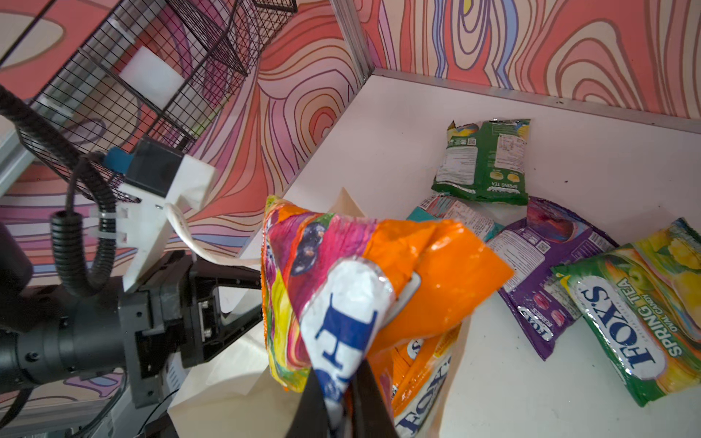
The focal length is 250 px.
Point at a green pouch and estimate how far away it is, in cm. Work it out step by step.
Position in the image: (484, 162)
Edge pixels: (479, 201), (482, 121)
Size in pixels = √((482 - 479)² + (201 - 121)²) = 80 px
True size ≈ 13.4 cm
Depth = focal length · true size / size in pixels = 250 · 13.4 / 80 = 41.9 cm
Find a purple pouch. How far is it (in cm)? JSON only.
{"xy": [546, 265], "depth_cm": 30.2}
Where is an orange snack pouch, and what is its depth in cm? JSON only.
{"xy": [418, 281], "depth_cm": 6.9}
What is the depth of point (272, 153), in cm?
61.4
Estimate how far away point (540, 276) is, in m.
0.302
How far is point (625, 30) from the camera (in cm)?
32.7
